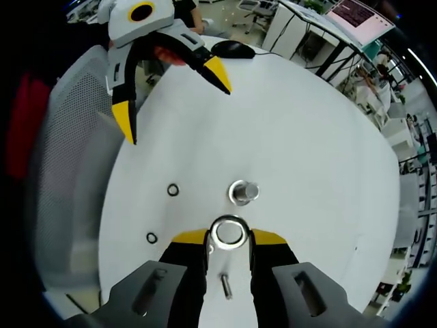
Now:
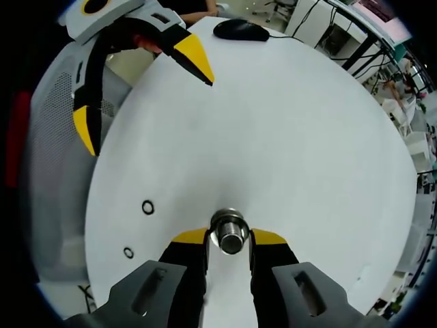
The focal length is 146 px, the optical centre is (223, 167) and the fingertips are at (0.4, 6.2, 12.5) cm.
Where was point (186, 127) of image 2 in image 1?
[200, 126]
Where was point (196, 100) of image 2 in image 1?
[207, 105]
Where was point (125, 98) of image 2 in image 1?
[143, 101]
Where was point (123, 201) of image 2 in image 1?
[147, 188]
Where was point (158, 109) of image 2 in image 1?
[176, 111]
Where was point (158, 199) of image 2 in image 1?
[181, 182]
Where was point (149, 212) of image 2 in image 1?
[174, 194]
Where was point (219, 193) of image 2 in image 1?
[227, 186]
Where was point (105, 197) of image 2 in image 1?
[128, 187]
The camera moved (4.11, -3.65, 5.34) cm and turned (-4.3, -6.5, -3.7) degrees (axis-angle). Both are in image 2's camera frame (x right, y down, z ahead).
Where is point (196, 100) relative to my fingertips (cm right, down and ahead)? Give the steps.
Match in image 1: (207, 105)
Lens distortion: small
With the camera's turn undone = (207, 105) rotated by (4.3, 6.5, 3.7) degrees = (228, 92)
Disparity in x = 228 - 196 = 32 px
Pixels from centre = 228 - 223 = 5 px
Depth = (focal length * move right - pixels from centre * move ahead) / disparity = (146 * 4.11 - 5 * 5.34) / 32 = (600.06 - 26.7) / 32 = 573.36 / 32 = 17.9 cm
Right of the camera ~ -3.7 cm
Down from the camera ~ -9.0 cm
From the fingertips = (right, down, depth) - fingertips = (-3.7, -9.0, 17.9) - (0.4, 6.2, 12.5) = (-4.1, -15.2, 5.4) cm
If I closed now, would that point be between the fingertips? no
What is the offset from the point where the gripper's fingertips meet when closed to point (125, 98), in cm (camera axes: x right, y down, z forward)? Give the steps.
Match in image 1: (143, 101)
Lens distortion: too large to triangulate
Depth ~ 17.8 cm
Right of the camera ~ -16.1 cm
Down from the camera ~ -11.3 cm
From the fingertips = (right, down, depth) - fingertips = (-16.1, -11.3, 17.8) - (0.4, 6.2, 12.5) = (-16.5, -17.5, 5.3) cm
If I closed now, would that point be between the fingertips? no
